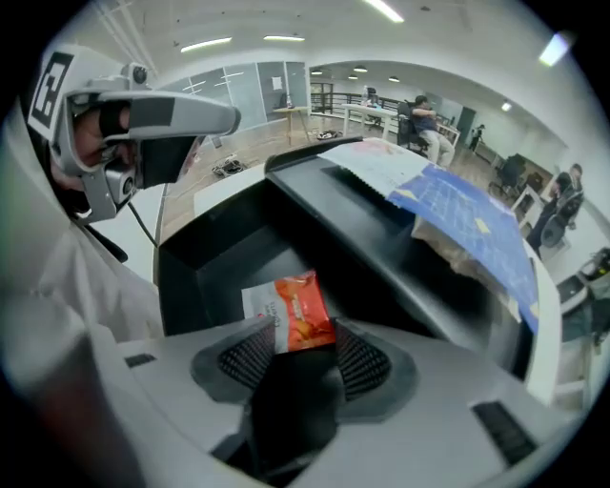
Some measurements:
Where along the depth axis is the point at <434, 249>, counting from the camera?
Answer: 67mm.
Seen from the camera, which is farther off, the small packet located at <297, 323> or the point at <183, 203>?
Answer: The point at <183, 203>.
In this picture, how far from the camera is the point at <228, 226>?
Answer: 134mm.
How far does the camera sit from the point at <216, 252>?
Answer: 144mm.
